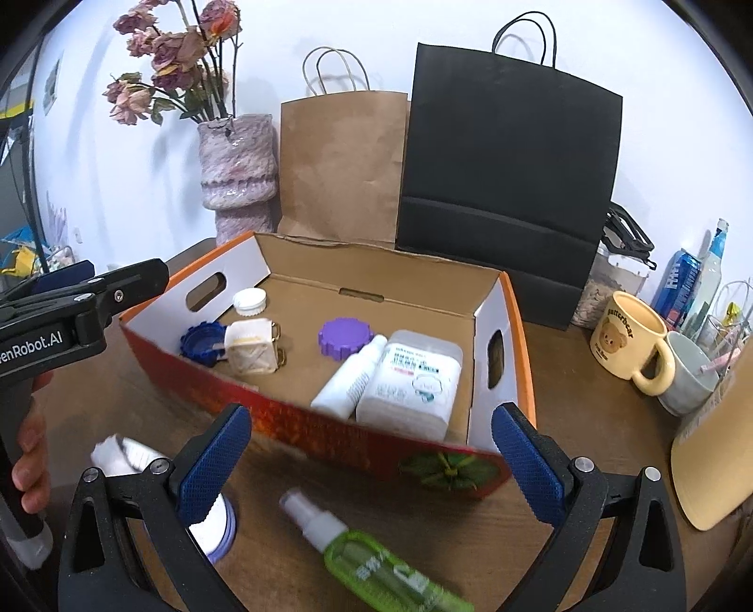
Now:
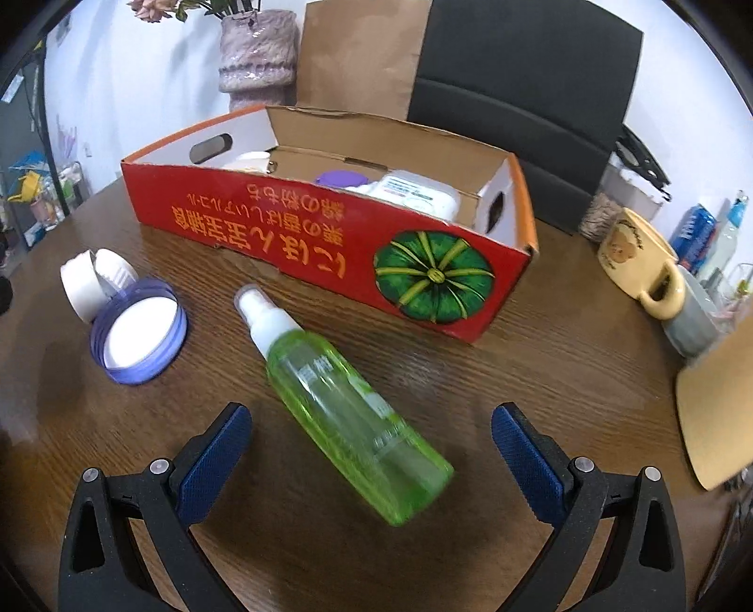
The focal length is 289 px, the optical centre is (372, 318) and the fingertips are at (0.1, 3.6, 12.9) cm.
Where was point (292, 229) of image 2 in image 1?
[319, 436]
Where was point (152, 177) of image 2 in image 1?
[157, 355]
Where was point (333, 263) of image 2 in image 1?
[359, 461]
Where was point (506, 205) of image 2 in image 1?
[505, 352]
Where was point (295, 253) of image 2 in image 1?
[322, 450]
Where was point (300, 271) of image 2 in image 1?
[327, 460]
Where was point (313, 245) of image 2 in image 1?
[340, 450]
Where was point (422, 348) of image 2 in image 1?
[441, 511]
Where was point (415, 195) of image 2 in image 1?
[422, 369]
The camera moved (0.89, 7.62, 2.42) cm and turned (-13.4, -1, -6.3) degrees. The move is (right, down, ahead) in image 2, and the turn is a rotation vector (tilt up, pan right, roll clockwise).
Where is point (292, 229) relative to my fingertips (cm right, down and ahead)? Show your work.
Same point in image 1: (319, 436)
Lens distortion: too large to triangulate
Depth by eye ≈ 14.6 cm
Right of the camera ≈ -4.3 cm
Down from the camera ≈ -4.8 cm
Offset = (right, down, depth) − fingertips = (-4.3, -4.8, 14.6) − (0.1, 3.6, 12.9) = (-4.4, -8.4, 1.7) cm
If I closed now, would that point be between the fingertips? no
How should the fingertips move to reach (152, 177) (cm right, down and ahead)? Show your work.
Same point in image 1: (157, 355)
Lens distortion: too large to triangulate
Depth by eye ≈ 15.2 cm
Right of the camera ≈ -16.7 cm
Down from the camera ≈ -10.8 cm
Offset = (right, down, depth) − fingertips = (-16.7, -10.8, 15.2) − (0.1, 3.6, 12.9) = (-16.8, -14.4, 2.3) cm
If I closed now, would that point be between the fingertips? no
